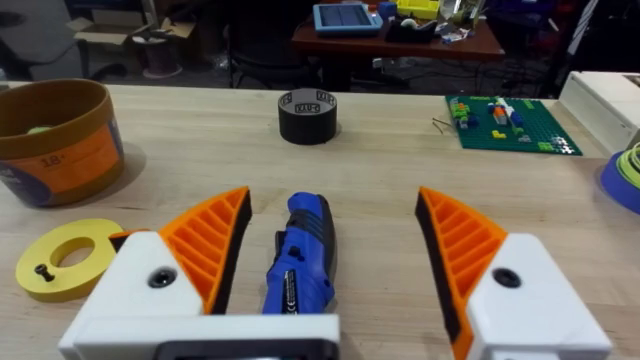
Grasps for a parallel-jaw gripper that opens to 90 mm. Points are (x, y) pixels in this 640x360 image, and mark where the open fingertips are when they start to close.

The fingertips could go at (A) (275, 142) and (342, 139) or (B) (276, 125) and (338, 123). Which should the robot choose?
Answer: B

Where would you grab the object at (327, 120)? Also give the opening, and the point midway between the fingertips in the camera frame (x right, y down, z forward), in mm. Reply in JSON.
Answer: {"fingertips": [[276, 121], [338, 122]], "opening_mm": 90, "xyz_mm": [-24, -77, 534]}

